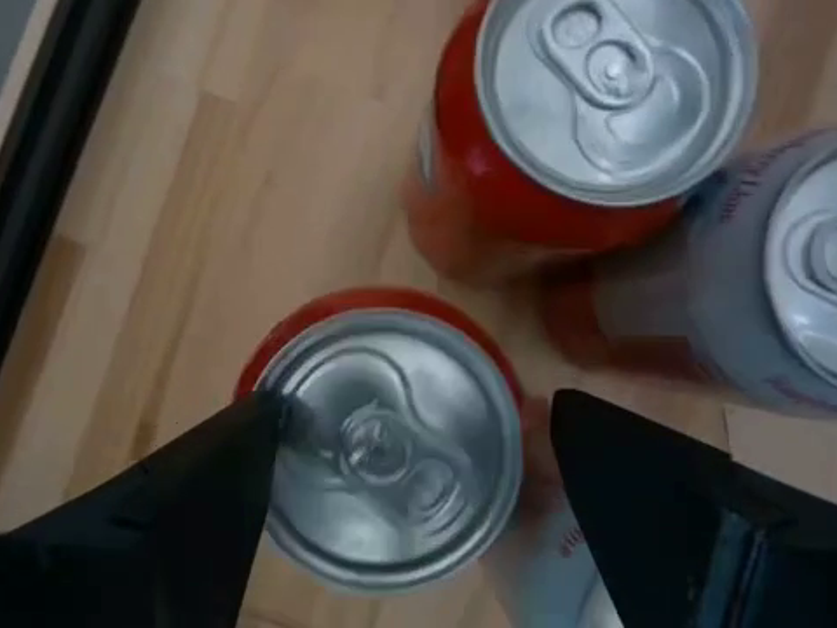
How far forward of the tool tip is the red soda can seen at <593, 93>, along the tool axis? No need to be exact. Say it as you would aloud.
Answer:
nineteen millimetres
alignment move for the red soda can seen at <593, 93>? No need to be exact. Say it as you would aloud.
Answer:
right: thirty-five millimetres; up: fifty-nine millimetres
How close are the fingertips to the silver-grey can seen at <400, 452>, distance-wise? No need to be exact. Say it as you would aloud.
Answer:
seven millimetres
